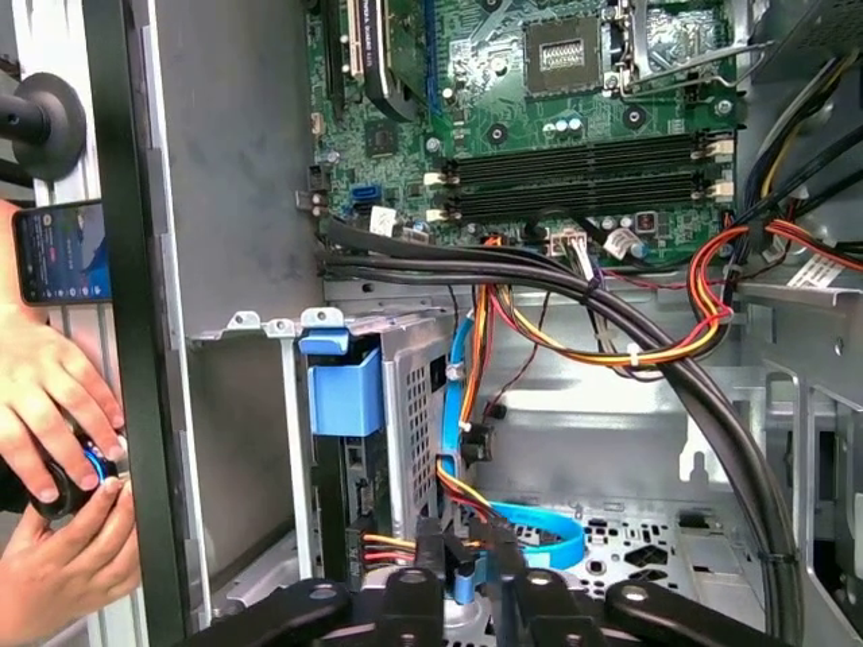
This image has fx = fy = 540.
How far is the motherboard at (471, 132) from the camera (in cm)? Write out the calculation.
Real span ≈ 24.0 cm
Endpoints: (313, 132), (734, 132)
Span in pixels = 734 - 313 = 421 px
Distance from the camera = focal length · real span / span in pixels = 540 · 24.0 / 421 = 30.8 cm
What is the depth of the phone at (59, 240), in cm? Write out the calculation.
Real span ≈ 8.0 cm
Endpoints: (56, 205), (67, 304)
Span in pixels = √((67 - 56)² + (304 - 205)²) = 100 px
Distance from the camera = focal length · real span / span in pixels = 540 · 8.0 / 100 = 43.2 cm
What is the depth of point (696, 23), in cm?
27.2
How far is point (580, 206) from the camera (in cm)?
29.2
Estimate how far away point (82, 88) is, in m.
0.415
